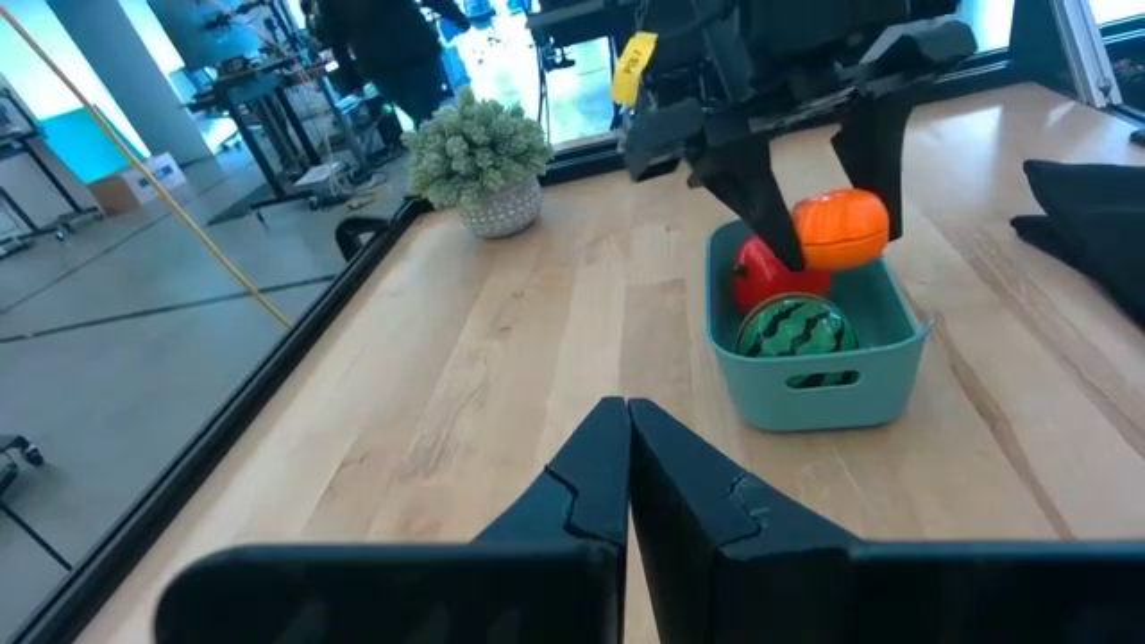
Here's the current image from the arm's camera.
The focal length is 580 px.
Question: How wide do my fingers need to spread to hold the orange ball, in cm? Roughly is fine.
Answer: 4 cm

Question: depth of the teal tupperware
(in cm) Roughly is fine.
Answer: 29 cm

